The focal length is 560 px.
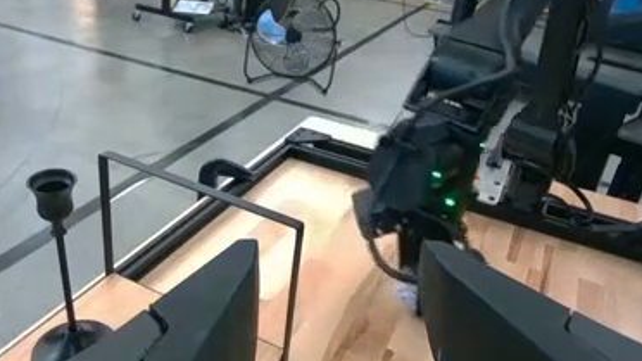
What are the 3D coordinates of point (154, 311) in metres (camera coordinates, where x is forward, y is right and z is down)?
(0.074, -0.022, 0.018)

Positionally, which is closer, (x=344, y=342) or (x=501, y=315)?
(x=501, y=315)

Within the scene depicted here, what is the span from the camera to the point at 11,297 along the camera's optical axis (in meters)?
1.481

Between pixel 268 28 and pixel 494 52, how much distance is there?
9.598 feet

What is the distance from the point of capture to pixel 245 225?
0.712 meters

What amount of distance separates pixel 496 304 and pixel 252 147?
89.76 inches

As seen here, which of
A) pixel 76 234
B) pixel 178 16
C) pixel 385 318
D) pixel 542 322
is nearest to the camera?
pixel 542 322

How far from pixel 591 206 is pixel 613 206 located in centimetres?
7.7

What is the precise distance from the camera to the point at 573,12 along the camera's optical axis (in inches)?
24.75

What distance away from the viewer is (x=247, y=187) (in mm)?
873

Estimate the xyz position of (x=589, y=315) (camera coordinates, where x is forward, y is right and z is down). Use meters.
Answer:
(0.711, 0.330, 0.166)

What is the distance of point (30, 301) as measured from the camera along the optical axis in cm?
147.7

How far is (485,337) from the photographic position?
8.0cm

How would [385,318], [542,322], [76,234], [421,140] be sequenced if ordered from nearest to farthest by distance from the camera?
1. [542,322]
2. [421,140]
3. [385,318]
4. [76,234]

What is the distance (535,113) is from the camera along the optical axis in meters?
0.708

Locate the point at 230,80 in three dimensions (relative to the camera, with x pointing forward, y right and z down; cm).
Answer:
(294.3, -48.6, -53.3)

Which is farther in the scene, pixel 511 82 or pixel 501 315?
pixel 511 82

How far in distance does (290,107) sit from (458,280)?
2.685m

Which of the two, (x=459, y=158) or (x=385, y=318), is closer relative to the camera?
(x=459, y=158)

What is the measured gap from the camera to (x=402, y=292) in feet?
2.289

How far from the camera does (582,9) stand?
0.626 m

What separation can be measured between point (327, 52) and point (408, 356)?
9.618 feet

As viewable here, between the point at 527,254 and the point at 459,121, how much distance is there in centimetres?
42.4
